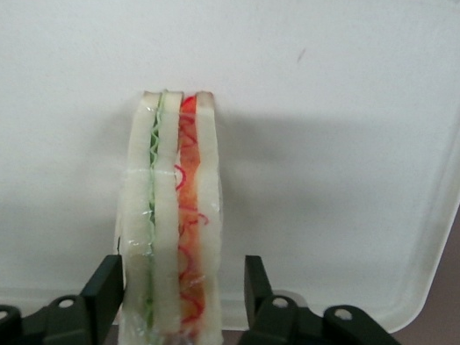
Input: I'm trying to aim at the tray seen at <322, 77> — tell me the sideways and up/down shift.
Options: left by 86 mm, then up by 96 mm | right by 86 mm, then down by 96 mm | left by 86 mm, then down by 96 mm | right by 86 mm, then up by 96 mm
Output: right by 86 mm, then up by 96 mm
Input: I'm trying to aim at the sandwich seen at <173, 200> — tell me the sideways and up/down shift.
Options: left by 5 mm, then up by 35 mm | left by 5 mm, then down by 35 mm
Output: left by 5 mm, then up by 35 mm
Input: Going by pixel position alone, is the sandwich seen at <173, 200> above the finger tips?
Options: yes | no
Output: yes
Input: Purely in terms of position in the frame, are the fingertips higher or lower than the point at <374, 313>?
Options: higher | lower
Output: higher
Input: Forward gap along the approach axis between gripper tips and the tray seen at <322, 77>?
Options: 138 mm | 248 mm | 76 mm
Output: 76 mm
